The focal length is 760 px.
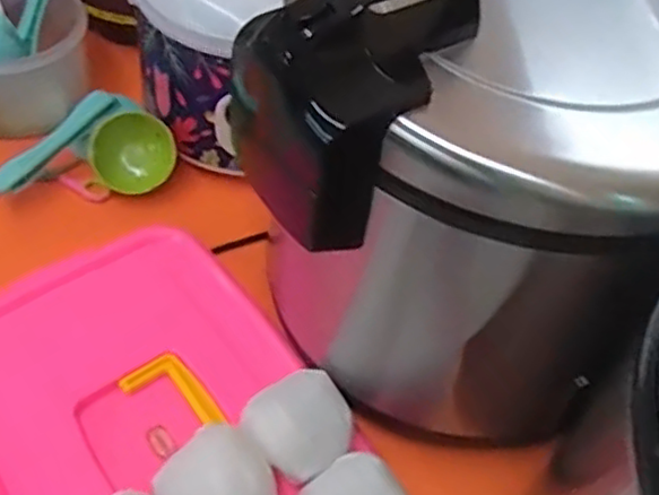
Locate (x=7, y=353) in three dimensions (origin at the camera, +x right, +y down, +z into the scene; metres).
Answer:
(-0.291, 0.094, 0.693)

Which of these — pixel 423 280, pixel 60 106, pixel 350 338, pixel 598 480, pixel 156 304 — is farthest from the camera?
pixel 60 106

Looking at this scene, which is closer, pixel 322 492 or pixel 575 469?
pixel 575 469

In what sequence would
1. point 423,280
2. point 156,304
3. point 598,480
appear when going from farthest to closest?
point 156,304 → point 423,280 → point 598,480

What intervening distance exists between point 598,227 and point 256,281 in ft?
1.377

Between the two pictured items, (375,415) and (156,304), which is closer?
(375,415)

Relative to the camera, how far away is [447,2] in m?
0.498

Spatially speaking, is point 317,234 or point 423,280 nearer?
point 317,234

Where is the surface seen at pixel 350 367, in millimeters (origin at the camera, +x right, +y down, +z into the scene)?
(19, 104, 672)

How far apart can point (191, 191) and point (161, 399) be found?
0.825 feet

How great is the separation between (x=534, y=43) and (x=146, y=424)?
46.5cm

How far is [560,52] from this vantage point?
600mm

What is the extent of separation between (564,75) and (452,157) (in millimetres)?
209

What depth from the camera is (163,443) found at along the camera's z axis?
662mm

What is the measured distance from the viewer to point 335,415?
0.640 meters

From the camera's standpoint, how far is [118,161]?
0.840m

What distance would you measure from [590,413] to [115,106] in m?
0.599

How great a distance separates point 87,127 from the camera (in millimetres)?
828

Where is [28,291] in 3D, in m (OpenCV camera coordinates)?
(-0.283, 0.040, 0.716)

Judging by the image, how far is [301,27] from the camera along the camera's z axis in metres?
0.417

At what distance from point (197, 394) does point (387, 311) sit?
19.5 cm

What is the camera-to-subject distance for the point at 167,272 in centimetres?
76.0

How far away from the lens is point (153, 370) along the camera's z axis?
0.685 metres
